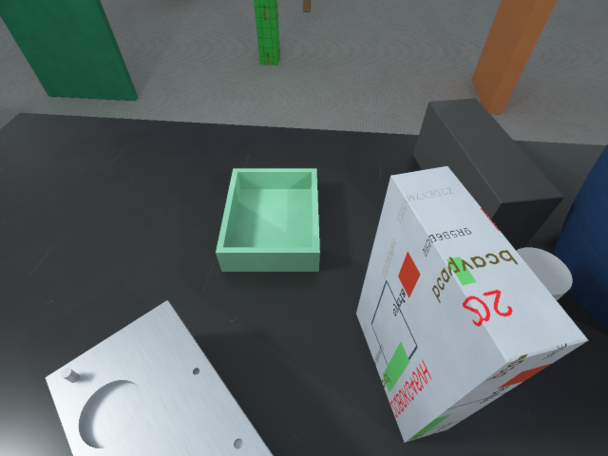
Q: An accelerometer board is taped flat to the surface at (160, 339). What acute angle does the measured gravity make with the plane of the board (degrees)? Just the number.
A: 90
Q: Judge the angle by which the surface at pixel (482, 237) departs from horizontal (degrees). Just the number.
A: 0
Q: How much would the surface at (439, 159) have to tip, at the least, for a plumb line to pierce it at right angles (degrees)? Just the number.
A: 90
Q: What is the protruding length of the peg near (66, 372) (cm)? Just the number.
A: 1.0
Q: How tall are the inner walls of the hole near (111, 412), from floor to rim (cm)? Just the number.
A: 0.6
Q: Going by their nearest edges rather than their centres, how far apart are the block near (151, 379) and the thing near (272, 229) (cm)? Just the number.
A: 6.7
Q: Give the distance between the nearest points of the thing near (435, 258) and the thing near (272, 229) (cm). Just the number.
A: 5.5
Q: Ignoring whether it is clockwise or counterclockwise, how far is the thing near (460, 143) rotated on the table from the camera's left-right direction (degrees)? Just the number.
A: 83
